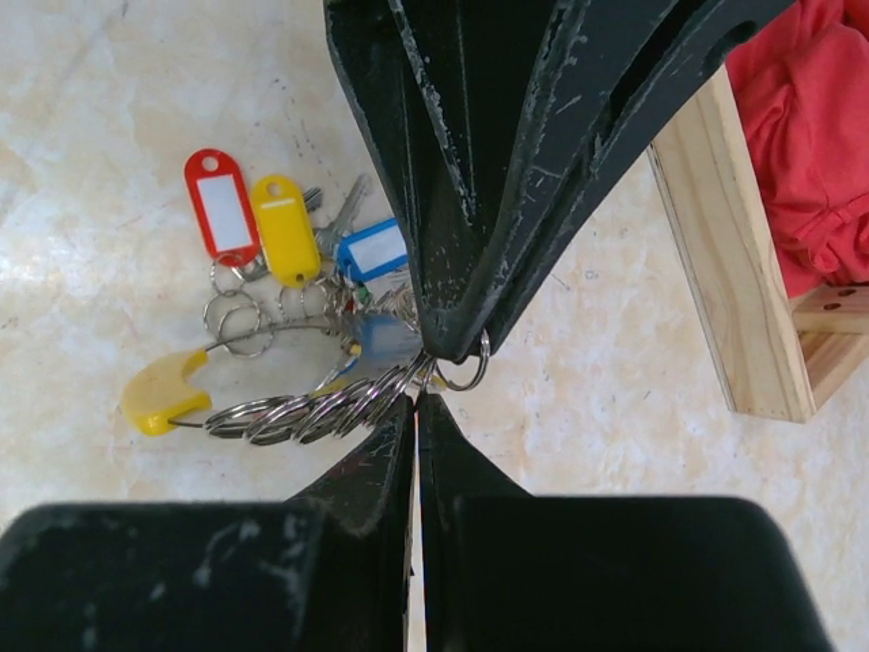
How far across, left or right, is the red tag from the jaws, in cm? left by 8.6
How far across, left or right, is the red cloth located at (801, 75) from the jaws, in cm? right by 21.6
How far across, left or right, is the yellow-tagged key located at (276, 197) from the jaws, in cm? left by 6.3
